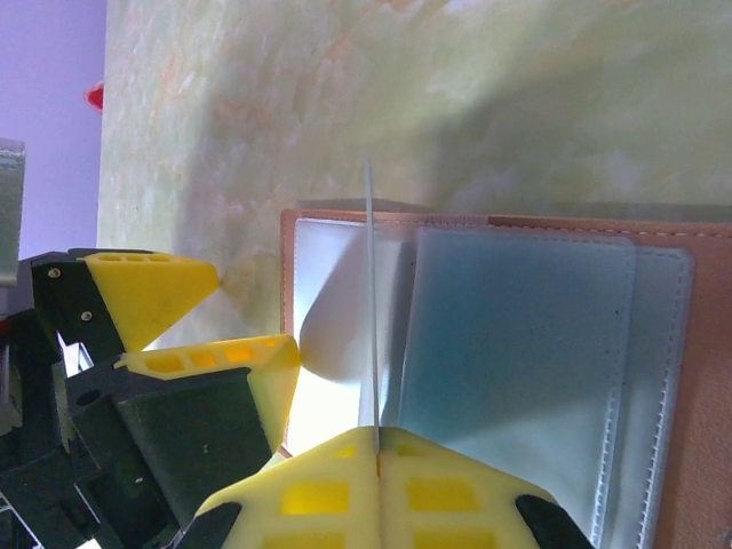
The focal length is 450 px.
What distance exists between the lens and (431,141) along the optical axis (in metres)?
0.133

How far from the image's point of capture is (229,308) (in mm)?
241

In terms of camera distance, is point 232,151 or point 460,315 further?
point 232,151

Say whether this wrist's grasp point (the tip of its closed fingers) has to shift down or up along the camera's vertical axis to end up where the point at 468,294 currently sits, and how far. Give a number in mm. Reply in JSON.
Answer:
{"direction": "up", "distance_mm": 31}

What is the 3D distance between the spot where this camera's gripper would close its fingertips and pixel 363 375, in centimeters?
6.0

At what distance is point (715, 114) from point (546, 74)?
0.037 meters

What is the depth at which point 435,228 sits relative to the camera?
0.129 meters

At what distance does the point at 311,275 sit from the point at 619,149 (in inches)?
4.59

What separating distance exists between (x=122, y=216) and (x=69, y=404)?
36.7cm

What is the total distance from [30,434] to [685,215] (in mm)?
180

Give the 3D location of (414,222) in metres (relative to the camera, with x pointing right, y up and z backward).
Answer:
(0.014, 0.016, -0.137)

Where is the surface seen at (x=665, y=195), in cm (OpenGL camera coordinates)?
(5.8, 1.6, -8.6)

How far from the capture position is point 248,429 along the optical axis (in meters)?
0.142

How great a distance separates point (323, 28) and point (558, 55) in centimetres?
10.7

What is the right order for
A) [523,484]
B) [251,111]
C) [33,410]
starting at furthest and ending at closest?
[251,111] → [33,410] → [523,484]

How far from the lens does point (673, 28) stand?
0.281ft

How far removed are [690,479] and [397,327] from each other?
80mm

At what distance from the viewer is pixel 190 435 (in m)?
0.130

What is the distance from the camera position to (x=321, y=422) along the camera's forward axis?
173 mm

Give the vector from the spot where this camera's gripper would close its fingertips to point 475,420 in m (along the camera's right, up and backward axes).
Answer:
(0.026, -0.002, -0.025)

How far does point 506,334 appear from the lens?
0.364ft

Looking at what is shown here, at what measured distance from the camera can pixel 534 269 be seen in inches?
4.14

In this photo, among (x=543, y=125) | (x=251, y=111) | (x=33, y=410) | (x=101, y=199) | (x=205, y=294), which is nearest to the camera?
(x=543, y=125)

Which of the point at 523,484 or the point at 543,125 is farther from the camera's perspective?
the point at 543,125

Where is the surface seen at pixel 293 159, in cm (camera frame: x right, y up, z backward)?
(-3.3, 5.0, -19.2)

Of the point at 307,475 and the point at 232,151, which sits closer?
the point at 307,475

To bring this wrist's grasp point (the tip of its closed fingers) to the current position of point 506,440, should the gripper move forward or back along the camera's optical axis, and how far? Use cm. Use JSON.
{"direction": "forward", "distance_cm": 1.8}
